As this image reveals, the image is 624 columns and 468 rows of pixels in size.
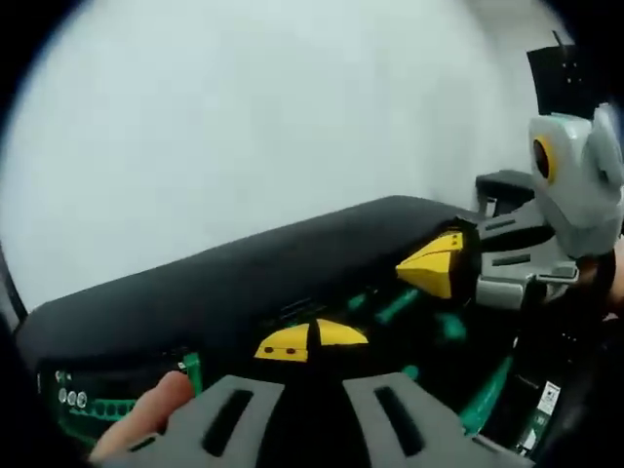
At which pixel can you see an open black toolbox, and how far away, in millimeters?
(244, 284), 203 millimeters

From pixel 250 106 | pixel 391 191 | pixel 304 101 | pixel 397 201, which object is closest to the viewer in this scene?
pixel 250 106

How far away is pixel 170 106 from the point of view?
0.228 m

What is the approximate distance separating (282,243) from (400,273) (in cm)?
19.6

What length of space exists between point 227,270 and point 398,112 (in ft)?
1.754

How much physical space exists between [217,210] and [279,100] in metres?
0.227

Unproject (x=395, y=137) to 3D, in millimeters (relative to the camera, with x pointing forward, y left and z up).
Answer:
(469, -206, 249)

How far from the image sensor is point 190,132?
26.4 cm

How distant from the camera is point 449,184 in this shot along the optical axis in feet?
2.159

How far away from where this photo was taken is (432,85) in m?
0.475

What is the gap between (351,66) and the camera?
1.147ft

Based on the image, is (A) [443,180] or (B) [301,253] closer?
(B) [301,253]

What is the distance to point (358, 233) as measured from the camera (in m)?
0.291

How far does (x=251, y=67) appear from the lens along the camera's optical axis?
0.268 m

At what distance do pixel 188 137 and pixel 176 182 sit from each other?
3.04 inches

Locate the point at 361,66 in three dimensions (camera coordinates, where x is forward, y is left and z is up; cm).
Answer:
(36.0, -10.6, 39.3)

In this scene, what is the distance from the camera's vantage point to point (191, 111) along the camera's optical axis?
0.825ft

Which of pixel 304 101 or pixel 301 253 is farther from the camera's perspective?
pixel 304 101
